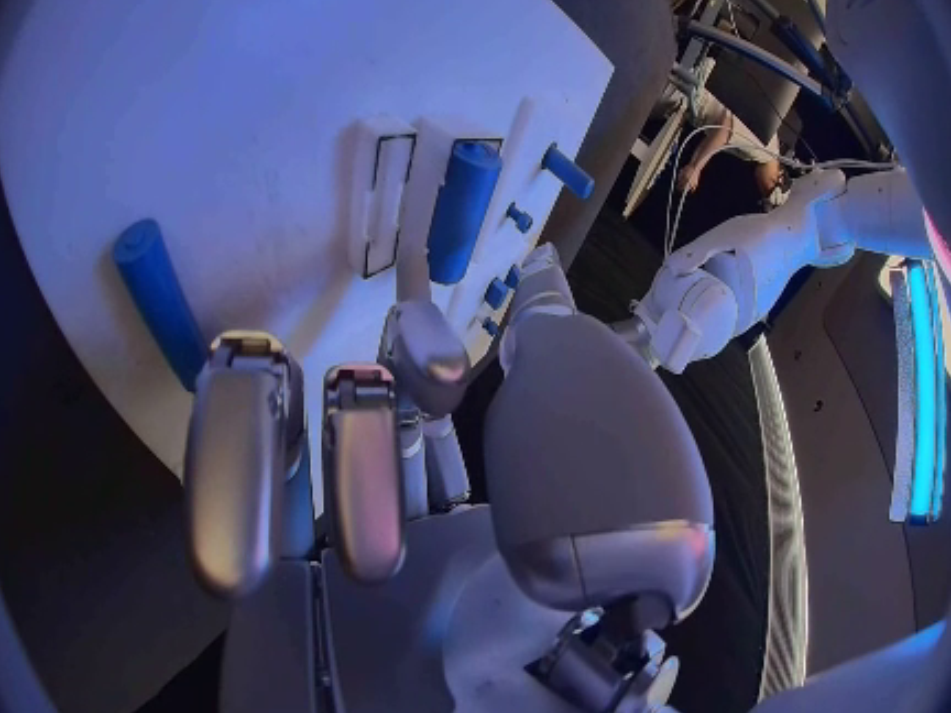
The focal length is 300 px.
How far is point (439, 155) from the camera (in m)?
0.115
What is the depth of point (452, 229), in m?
0.140
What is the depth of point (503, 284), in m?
0.297
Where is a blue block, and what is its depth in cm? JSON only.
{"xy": [474, 168], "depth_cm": 12.1}
